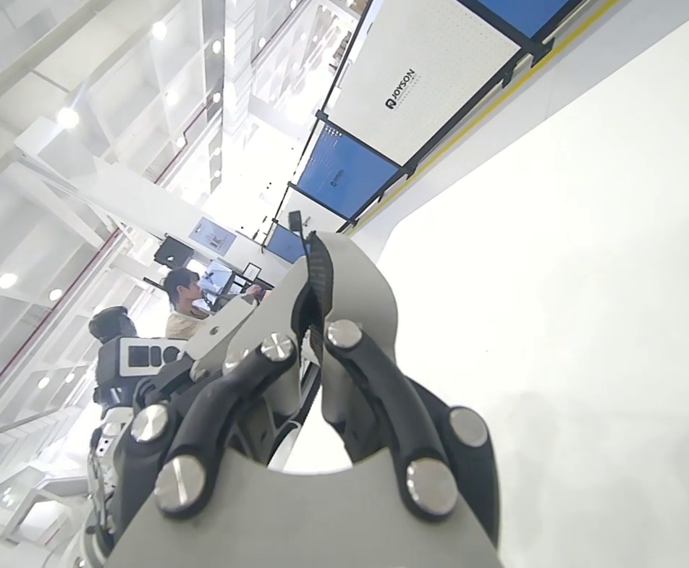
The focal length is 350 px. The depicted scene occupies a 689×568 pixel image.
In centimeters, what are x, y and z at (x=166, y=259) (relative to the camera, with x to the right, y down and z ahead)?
(-288.7, -43.4, 510.8)

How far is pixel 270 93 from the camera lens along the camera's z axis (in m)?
7.211

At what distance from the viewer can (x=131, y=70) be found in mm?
5066

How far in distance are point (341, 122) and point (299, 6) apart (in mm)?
6543

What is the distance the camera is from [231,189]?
7308 mm

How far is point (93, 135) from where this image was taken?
5.030 m

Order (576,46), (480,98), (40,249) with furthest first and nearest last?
(40,249), (480,98), (576,46)

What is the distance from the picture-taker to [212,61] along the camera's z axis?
6.539 metres

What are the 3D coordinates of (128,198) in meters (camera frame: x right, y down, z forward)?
(-3.368, -1.365, 4.746)

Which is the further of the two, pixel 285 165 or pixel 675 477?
pixel 285 165

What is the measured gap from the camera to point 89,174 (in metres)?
4.552

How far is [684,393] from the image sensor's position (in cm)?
18.3

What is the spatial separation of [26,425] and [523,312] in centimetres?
971.9

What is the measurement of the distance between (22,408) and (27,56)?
6877 mm

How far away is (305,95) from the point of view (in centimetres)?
737.9

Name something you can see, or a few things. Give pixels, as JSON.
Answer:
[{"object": "zip tie", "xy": [299, 226]}]

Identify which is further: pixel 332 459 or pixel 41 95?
pixel 41 95

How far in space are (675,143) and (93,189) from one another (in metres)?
6.078
